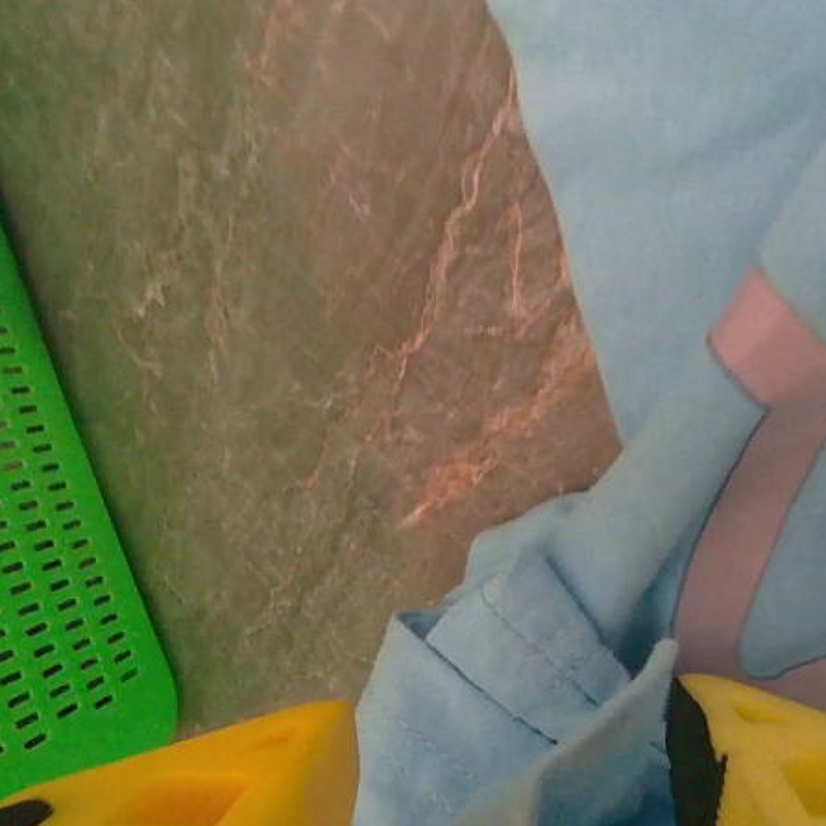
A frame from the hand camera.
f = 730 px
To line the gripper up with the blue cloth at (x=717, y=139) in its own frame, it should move 3cm to the right and 7cm up.
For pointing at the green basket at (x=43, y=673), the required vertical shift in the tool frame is down.
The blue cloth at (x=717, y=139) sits 10cm from the gripper's fingertips.
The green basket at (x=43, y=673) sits 22cm from the gripper's fingertips.
